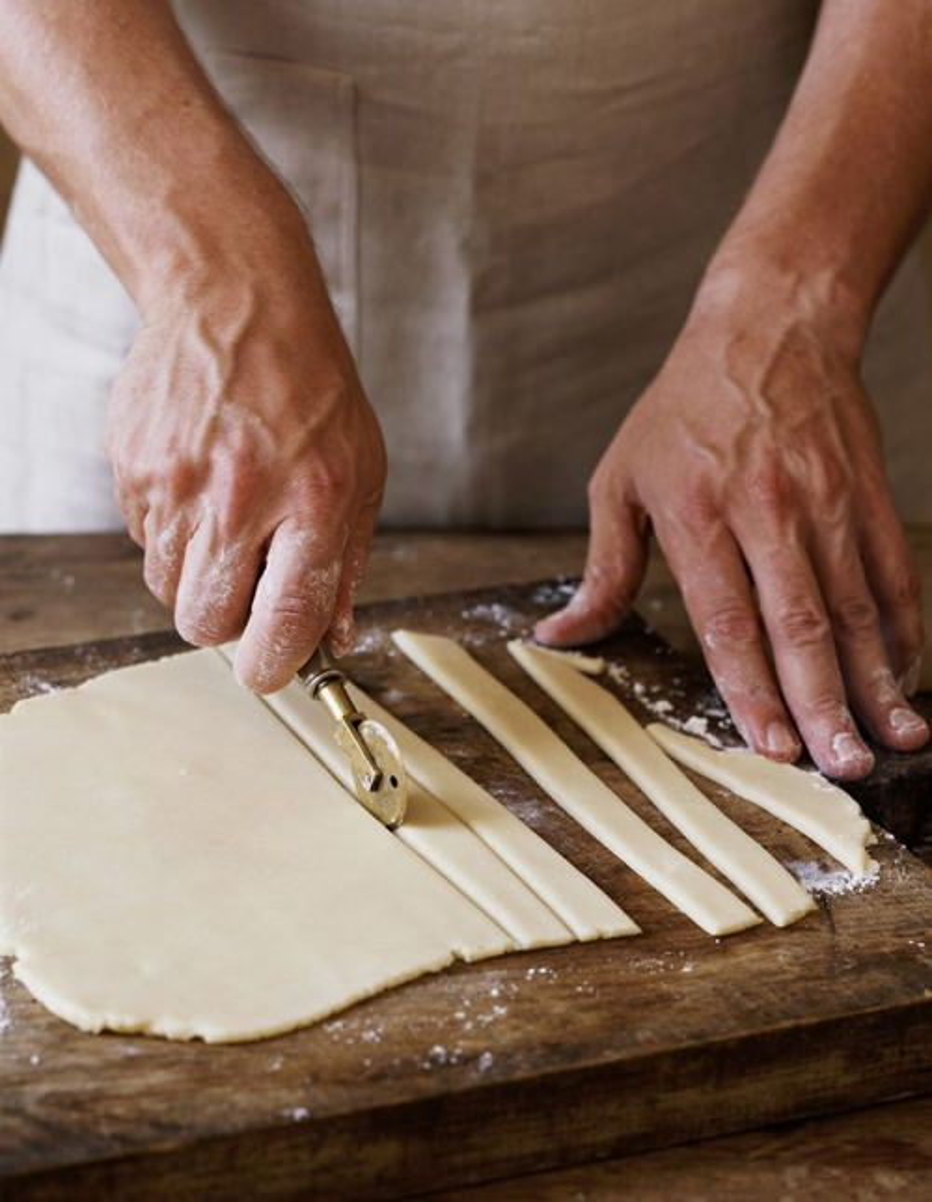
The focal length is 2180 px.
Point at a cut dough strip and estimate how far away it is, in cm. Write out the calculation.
Location: (575, 783)
Edge pixels: (399, 630), (742, 928)
Size in the image = √((742 − 399)² + (928 − 630)²) = 454 px
Actual size ≈ 15.8 cm
Depth = focal length × actual size ÷ size in the image = 2180 × 15.8 ÷ 454 = 75.9 cm
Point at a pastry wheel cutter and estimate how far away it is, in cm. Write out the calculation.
Location: (360, 742)
Edge pixels: (314, 653), (401, 822)
Size in the image = √((401 − 314)² + (822 − 653)²) = 190 px
Actual size ≈ 6.4 cm
Depth = focal length × actual size ÷ size in the image = 2180 × 6.4 ÷ 190 = 73.4 cm
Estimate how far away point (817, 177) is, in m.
0.86
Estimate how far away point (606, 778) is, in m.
0.78
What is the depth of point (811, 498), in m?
0.81
